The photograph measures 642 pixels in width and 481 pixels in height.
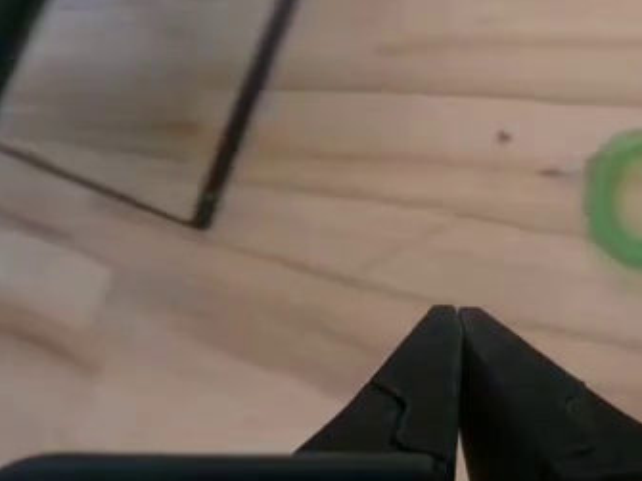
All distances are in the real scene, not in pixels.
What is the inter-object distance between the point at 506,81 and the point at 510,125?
0.073 ft

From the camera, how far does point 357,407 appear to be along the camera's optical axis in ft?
0.226

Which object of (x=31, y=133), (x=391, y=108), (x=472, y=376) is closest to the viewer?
(x=472, y=376)

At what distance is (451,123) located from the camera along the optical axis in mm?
278

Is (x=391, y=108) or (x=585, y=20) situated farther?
(x=391, y=108)

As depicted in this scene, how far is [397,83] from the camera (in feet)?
1.000

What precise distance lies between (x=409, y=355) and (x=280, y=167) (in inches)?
10.23

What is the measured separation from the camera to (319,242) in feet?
0.996

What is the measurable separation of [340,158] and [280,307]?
0.079 metres

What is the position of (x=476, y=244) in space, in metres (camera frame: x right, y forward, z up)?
(0.065, 0.252, -0.002)

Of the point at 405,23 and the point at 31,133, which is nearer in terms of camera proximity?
the point at 405,23

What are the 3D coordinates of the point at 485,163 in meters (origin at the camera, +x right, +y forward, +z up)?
(0.072, 0.261, 0.033)

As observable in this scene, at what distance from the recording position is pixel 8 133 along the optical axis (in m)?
0.527

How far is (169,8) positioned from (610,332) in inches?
14.61

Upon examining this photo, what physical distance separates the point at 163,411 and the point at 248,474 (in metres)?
0.313

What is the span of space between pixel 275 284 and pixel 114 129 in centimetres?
19.9

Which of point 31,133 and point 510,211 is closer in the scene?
point 510,211

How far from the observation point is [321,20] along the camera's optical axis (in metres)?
0.352

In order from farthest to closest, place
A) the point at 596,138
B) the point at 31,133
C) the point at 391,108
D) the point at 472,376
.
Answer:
1. the point at 31,133
2. the point at 391,108
3. the point at 596,138
4. the point at 472,376

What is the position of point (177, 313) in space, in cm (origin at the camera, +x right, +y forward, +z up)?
(-7.5, 34.8, -3.9)

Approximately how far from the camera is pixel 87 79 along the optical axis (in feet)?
1.586

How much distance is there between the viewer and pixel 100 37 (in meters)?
0.492

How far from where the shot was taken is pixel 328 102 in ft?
1.078
